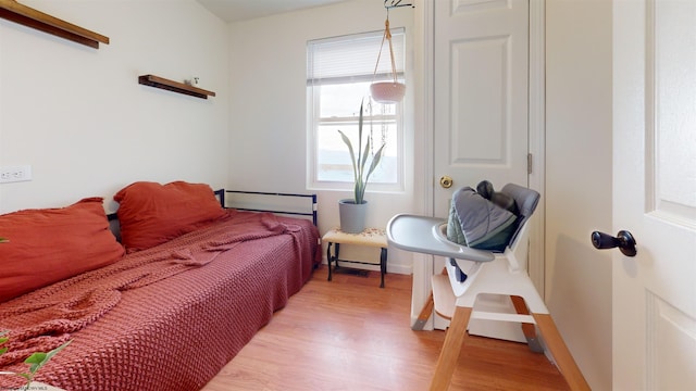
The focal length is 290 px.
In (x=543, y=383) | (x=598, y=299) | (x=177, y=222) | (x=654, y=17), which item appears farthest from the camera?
(x=177, y=222)

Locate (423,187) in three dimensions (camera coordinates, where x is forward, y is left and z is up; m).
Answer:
(1.77, -0.47, 0.05)

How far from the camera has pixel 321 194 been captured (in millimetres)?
2953

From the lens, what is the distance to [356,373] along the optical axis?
1.46 meters

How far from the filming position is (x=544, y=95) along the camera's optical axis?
1.57 metres

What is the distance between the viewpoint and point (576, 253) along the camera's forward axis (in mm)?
1315

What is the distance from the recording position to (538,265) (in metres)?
1.62

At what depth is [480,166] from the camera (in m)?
1.68

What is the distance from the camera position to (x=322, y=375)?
144 cm

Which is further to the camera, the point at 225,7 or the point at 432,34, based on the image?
the point at 225,7

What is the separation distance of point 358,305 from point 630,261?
5.68ft

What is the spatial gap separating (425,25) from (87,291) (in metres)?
2.24

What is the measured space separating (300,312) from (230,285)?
65 centimetres

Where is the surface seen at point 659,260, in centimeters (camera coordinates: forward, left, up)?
(56, -61, -13)

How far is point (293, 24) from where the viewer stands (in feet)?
9.59

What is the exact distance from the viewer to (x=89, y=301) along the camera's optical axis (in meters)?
1.22

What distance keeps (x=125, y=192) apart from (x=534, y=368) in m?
2.78

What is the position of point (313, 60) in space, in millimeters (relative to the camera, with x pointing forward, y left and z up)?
(2926, 349, 1379)

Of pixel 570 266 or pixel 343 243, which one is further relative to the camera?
pixel 343 243

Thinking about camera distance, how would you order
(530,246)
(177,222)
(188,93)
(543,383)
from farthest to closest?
(188,93) → (177,222) → (530,246) → (543,383)

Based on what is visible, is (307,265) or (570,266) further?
(307,265)

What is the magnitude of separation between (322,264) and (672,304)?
2610 mm

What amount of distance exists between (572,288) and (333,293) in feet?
5.15
